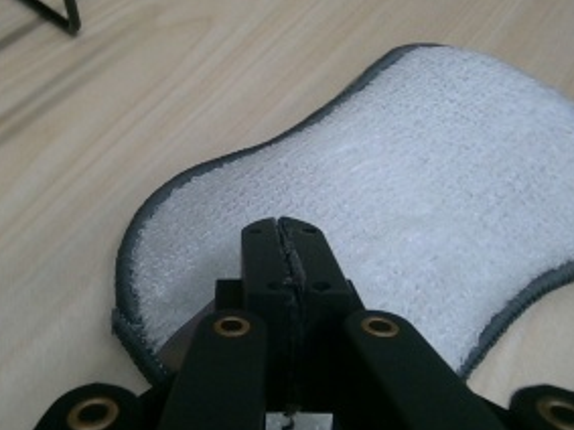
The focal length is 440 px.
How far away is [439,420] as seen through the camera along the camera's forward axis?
0.053 metres

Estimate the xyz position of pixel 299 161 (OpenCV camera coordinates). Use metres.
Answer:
(0.004, -0.018, 0.149)

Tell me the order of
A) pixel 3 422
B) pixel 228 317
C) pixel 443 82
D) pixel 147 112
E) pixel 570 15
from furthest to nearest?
pixel 570 15 → pixel 443 82 → pixel 147 112 → pixel 3 422 → pixel 228 317

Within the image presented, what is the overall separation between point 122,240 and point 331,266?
70 millimetres

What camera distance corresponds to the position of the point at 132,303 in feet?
0.352

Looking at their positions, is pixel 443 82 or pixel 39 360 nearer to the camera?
pixel 39 360

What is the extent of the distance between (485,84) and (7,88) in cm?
18.0

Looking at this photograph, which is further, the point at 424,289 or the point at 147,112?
the point at 147,112

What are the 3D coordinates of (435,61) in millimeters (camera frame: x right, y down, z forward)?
(58, -61, 183)

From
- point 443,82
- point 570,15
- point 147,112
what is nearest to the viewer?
point 147,112

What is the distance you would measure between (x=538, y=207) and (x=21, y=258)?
167mm

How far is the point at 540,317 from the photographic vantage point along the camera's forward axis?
145 millimetres

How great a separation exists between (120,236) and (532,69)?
0.597 feet

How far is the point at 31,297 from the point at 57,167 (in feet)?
0.146

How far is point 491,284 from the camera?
14.1 cm

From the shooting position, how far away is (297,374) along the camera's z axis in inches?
3.09

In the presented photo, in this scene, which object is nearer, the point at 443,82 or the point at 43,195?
the point at 43,195

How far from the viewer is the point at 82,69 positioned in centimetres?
15.9

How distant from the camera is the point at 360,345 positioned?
67mm

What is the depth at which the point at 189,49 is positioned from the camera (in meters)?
0.173

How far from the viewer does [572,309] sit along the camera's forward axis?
14.8 cm

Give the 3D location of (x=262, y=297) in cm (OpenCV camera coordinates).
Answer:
(-0.4, 1.4, 7.7)

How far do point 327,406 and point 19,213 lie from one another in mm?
109
